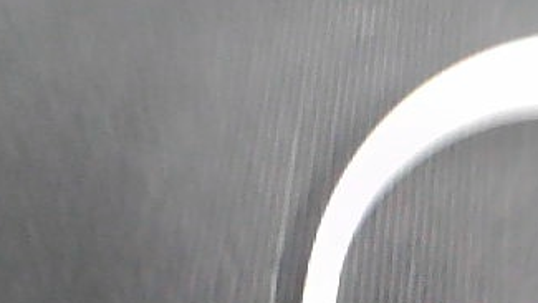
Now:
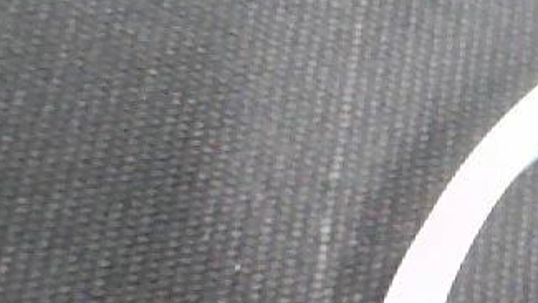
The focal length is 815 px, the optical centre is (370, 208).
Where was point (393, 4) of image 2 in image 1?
[317, 130]
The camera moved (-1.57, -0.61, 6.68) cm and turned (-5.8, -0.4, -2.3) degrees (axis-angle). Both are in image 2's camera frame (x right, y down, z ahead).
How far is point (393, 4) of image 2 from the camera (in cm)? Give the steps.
Same point in image 1: (317, 130)
Lens distortion: small
Without the rotation = (317, 130) rotated by (5.8, 0.4, 2.3) degrees = (327, 44)
Shift in x = 327 - 393 = -66 px
Pixels from centre = 327 - 370 = -43 px
Depth = (focal length * move right - pixels from centre * move ahead) / shift = (815 * (-1.57) - (-43) * 6.68) / (-66) = (-1279.55 - (-287.24)) / (-66) = -992.31 / (-66) = 15.0 cm
